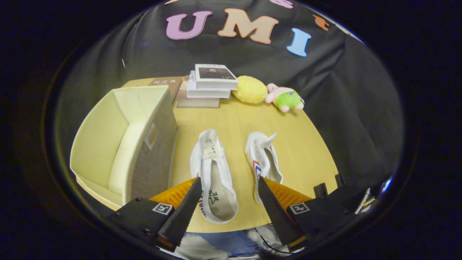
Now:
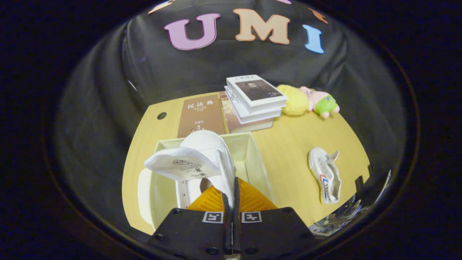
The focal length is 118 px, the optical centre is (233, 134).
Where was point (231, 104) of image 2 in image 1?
[187, 83]
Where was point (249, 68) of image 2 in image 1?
[223, 61]
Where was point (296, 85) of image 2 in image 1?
[266, 82]
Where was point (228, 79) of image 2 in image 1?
[196, 65]
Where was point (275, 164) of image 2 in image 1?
hidden
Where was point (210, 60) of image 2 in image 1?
[191, 49]
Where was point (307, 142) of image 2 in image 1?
[252, 127]
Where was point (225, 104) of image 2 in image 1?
[183, 83]
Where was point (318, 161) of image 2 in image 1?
[253, 144]
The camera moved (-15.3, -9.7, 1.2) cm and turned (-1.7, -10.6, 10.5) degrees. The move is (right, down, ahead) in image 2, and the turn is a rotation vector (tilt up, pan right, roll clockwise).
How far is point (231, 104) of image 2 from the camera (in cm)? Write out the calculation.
Match in image 1: (187, 83)
Lens distortion: too large to triangulate
Depth by eye: about 48.1 cm
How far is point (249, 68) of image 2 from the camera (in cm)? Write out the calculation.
Match in image 1: (223, 61)
Lens distortion: too large to triangulate
Depth by eye: about 64.8 cm
